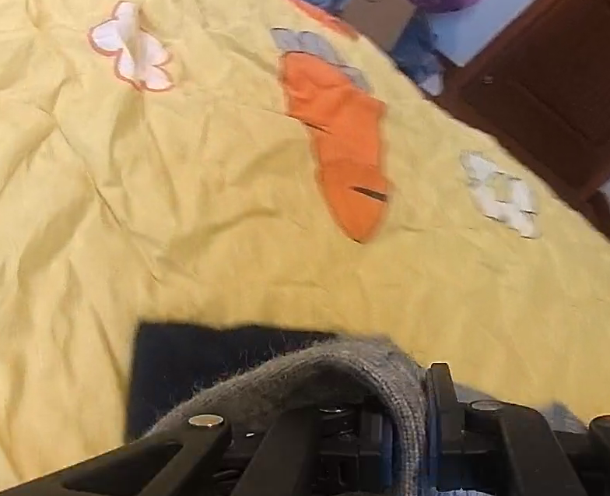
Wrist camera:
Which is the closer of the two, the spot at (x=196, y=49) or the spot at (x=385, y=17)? The spot at (x=196, y=49).
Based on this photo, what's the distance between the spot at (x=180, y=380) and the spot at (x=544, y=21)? 2.184 m.
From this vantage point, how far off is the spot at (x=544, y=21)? 1.972 m.
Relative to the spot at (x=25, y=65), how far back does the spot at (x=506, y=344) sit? 0.124 m.
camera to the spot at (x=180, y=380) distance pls 0.231 m.
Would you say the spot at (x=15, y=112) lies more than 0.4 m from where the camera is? No.
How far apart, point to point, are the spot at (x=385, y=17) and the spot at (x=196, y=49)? 1.514 m.
